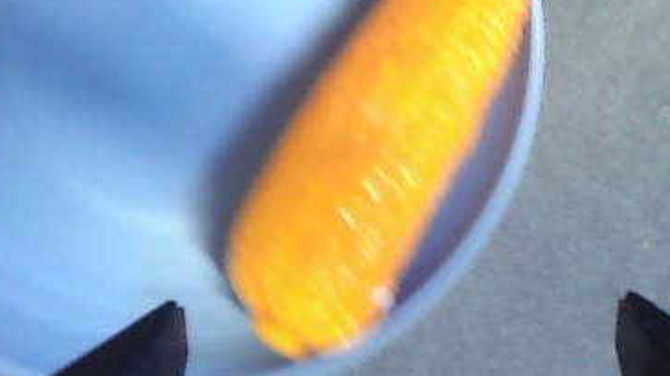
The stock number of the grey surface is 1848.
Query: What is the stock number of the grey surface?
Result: The stock number of the grey surface is 1848.
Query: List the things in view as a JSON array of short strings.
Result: ["yellow-orange corn-like object", "blue dish", "grey surface", "two black gripper fingers"]
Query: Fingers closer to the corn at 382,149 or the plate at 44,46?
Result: the corn
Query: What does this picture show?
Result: A blurry close-up of a long yellow-orange object that looks like an ear of corn, lying in a blue dish on a grey surface, with black gripper fingers at the bottom.
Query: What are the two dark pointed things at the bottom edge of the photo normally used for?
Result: They are normally used for gripping and picking up objects.
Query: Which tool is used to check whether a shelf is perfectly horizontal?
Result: A spirit level
